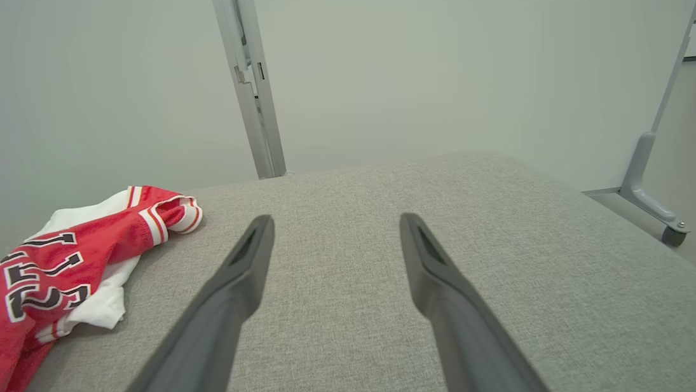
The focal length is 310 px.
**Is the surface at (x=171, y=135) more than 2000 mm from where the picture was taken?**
no

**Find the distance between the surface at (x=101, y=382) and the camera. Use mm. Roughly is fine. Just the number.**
196

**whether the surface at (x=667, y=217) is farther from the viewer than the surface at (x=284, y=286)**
yes

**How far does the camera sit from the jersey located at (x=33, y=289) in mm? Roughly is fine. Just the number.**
209

